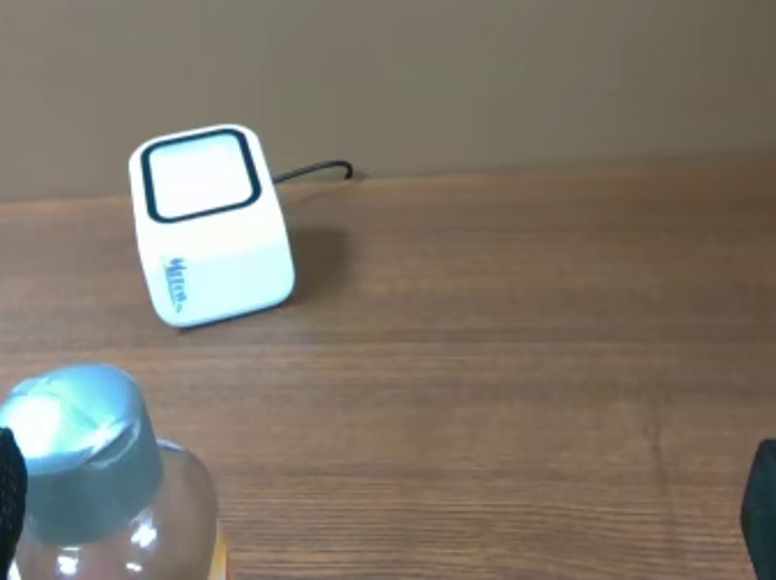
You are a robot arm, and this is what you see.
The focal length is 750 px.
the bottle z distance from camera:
15.5 cm.
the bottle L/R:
Left.
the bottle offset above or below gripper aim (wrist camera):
5.9 cm down.
